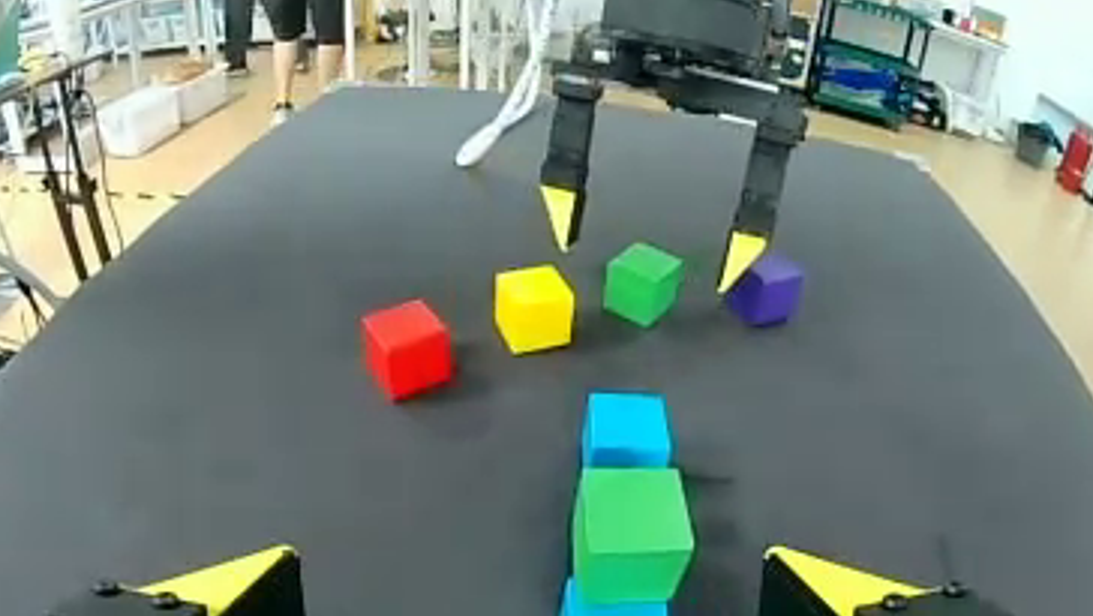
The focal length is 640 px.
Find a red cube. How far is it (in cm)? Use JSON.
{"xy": [409, 356], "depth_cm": 27.5}
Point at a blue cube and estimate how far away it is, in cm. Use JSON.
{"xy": [626, 434], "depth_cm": 23.7}
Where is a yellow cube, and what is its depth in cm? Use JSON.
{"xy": [529, 295], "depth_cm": 30.7}
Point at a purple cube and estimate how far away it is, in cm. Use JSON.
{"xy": [764, 298], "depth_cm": 34.0}
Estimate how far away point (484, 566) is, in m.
0.22
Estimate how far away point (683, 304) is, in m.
0.36
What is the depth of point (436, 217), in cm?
42.3
